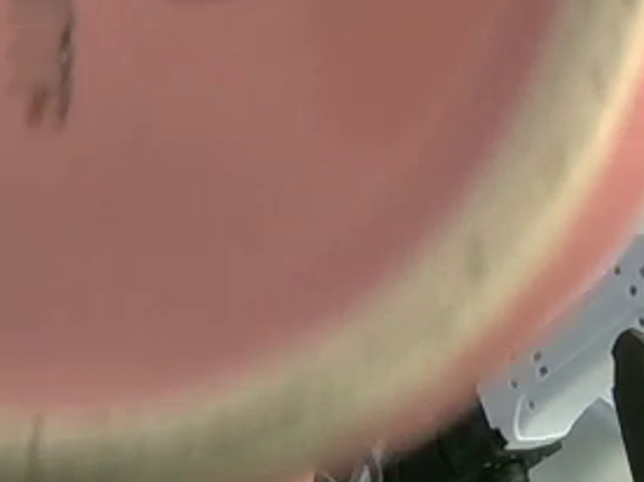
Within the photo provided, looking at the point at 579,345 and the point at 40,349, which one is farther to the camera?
the point at 579,345

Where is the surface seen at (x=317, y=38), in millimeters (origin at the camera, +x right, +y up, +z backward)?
(0, 11, -48)

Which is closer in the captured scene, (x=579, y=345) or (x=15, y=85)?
(x=15, y=85)

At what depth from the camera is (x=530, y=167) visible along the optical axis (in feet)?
0.149

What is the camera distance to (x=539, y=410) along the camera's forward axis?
1.956 feet

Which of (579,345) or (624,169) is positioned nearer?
(624,169)

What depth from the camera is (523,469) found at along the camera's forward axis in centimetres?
64.5

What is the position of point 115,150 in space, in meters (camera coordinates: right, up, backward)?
(-0.011, 0.005, -0.050)

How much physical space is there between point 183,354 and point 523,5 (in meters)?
0.026

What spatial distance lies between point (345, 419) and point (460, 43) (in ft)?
0.071

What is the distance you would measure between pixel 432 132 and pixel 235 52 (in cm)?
1.1

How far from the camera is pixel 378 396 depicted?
0.165 ft

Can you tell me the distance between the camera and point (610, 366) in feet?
1.828

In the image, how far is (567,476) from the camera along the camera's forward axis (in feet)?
2.815

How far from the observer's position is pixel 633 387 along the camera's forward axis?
13.6 cm

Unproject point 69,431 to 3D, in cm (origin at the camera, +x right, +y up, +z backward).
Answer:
(-1.5, -1.1, -5.4)

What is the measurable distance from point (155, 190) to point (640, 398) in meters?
0.103

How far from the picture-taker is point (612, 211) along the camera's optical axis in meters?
0.047

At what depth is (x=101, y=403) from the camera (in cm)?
5.3
